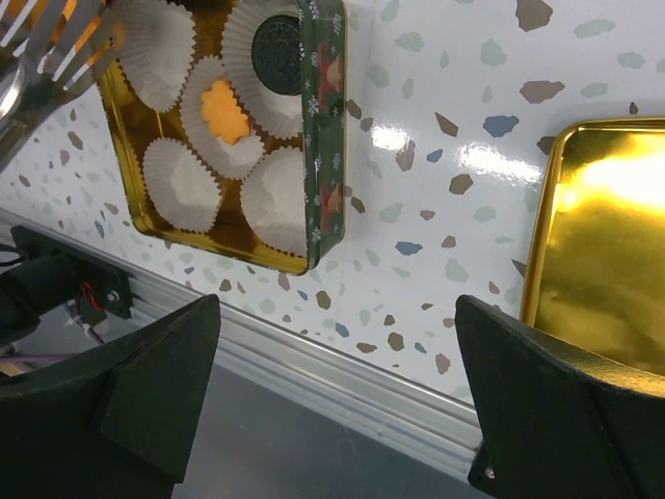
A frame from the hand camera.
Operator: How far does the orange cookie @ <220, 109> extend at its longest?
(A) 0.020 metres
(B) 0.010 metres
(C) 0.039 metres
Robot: C
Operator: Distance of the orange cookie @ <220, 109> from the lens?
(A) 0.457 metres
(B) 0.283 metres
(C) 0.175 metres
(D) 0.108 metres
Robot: B
